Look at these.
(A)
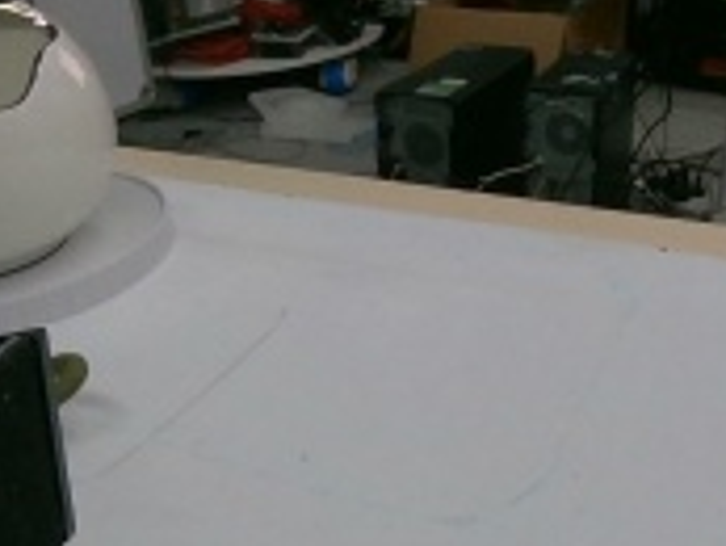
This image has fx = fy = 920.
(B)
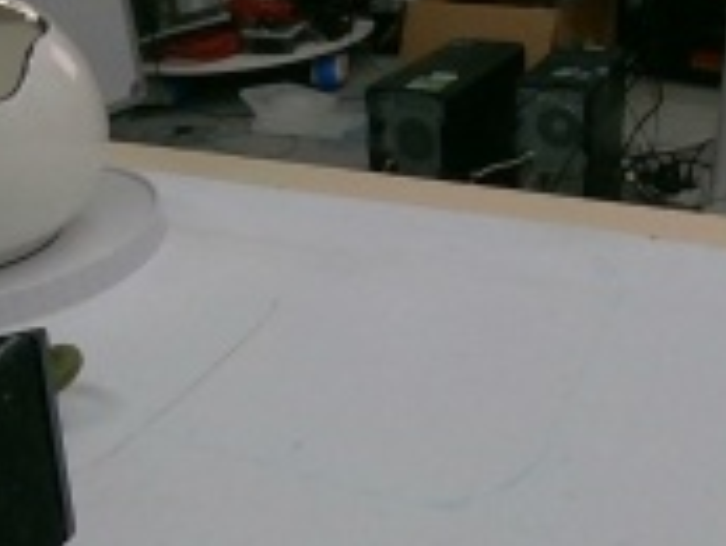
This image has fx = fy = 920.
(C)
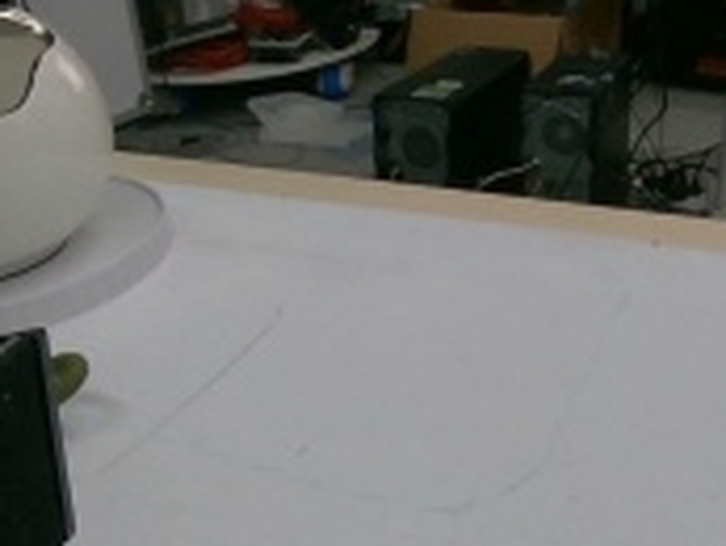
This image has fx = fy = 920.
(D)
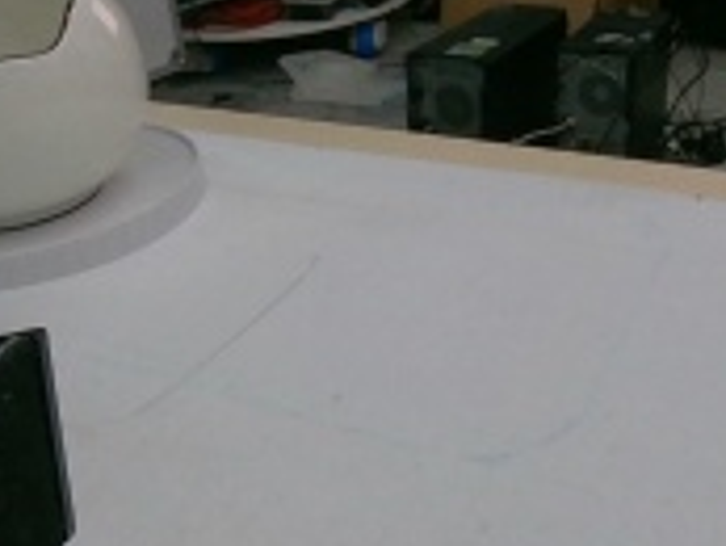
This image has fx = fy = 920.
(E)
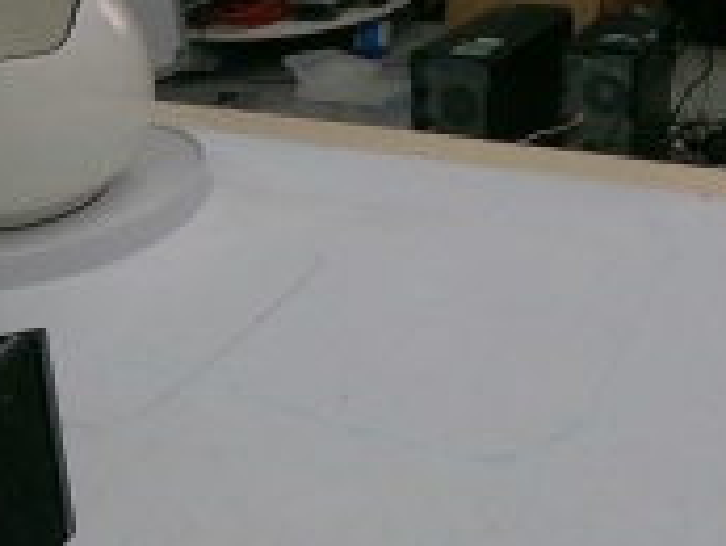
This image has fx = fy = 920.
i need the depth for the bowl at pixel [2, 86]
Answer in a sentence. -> Along the camera's viewing axis, the bowl at pixel [2, 86] is 0.356 m out.
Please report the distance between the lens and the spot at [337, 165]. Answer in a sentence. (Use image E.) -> The camera sees the spot at [337, 165] at a depth of 0.472 m.
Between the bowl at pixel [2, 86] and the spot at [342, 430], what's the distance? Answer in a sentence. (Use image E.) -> Between the bowl at pixel [2, 86] and the spot at [342, 430], the distance is 0.191 m.
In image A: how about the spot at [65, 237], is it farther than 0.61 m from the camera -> No
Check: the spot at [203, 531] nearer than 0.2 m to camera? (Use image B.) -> No
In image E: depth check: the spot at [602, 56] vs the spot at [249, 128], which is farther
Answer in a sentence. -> Between the spot at [249, 128] and the spot at [602, 56], the one that lies farther from the camera is the spot at [602, 56].
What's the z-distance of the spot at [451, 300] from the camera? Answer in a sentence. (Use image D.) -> The spot at [451, 300] lies at roughly 0.346 m from the camera.
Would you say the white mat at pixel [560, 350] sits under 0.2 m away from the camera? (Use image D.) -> No
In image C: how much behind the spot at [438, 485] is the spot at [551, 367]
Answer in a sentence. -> The extra depth of the spot at [551, 367] over the spot at [438, 485] is 0.051 m.
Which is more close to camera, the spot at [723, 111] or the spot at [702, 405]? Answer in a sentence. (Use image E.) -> For the spot at [723, 111] versus the spot at [702, 405], closer to the camera is the spot at [702, 405].
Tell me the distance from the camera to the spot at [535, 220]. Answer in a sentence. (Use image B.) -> The distance from the camera to the spot at [535, 220] comes out to 0.441 m.
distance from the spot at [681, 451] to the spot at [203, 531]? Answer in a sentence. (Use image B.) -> From the spot at [681, 451] to the spot at [203, 531] it is 0.149 m.
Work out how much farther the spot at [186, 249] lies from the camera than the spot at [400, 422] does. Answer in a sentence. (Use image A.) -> The offset in depth of the spot at [186, 249] relative to the spot at [400, 422] is 0.139 m.
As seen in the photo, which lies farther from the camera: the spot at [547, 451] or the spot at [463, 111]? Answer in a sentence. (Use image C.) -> When the spot at [547, 451] and the spot at [463, 111] are compared by camera distance, the farther is the spot at [463, 111].
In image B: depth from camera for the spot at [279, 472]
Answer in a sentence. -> Measured from the camera, the spot at [279, 472] is 0.288 m away.
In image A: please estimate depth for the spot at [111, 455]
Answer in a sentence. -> From the lens, the spot at [111, 455] is about 0.306 m away.
